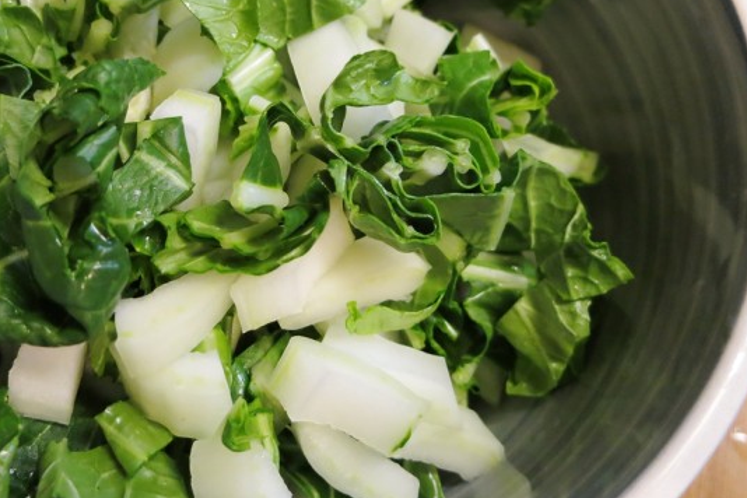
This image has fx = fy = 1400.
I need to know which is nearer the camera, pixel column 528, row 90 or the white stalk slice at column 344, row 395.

the white stalk slice at column 344, row 395

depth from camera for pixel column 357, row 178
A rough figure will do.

320 mm

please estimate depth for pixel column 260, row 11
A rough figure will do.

346 mm

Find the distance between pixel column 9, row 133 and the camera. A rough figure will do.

318 mm

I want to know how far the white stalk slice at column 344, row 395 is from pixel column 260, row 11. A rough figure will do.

98 mm

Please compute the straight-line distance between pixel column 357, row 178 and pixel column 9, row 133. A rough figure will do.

80 mm

